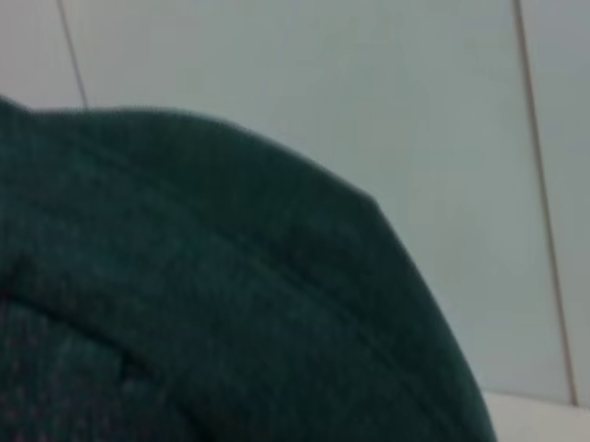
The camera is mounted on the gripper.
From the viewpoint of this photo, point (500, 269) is 0.494 m away.
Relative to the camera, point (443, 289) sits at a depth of 0.524 m.
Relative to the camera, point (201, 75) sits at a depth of 0.609 m.
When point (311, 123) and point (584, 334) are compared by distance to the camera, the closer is point (584, 334).
